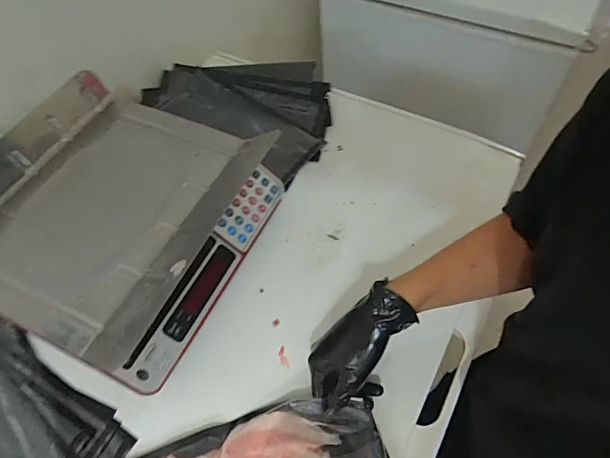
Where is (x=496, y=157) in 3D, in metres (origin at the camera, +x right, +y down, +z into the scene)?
(0.318, -0.119, 0.714)

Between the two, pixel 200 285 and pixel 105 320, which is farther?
pixel 200 285

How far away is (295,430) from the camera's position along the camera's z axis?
1.611 ft

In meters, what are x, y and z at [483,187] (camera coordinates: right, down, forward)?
(0.289, -0.068, 0.696)

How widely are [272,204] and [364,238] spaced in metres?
0.147

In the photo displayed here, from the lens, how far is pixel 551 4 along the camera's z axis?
41.12 inches

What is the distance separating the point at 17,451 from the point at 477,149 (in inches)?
30.42

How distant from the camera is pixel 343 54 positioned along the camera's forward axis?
114.3 centimetres

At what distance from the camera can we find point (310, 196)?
676mm

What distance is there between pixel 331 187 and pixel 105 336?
0.392 meters

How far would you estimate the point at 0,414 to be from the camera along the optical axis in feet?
1.739

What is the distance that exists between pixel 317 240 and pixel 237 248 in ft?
0.395

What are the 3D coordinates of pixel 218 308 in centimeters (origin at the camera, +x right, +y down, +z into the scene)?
(-11.4, 10.5, 57.0)

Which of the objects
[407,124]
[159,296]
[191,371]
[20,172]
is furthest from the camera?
[407,124]

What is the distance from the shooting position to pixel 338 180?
2.329 feet

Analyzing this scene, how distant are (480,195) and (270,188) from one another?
333 millimetres

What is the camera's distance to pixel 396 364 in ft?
1.832

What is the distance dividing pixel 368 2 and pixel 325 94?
0.424 m

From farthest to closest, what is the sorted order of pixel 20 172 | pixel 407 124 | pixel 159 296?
pixel 407 124, pixel 20 172, pixel 159 296

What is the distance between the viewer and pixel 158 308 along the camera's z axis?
1.470ft

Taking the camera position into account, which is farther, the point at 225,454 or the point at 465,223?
the point at 465,223

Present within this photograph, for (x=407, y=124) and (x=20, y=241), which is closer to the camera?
(x=20, y=241)

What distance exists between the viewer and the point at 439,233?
2.118 feet
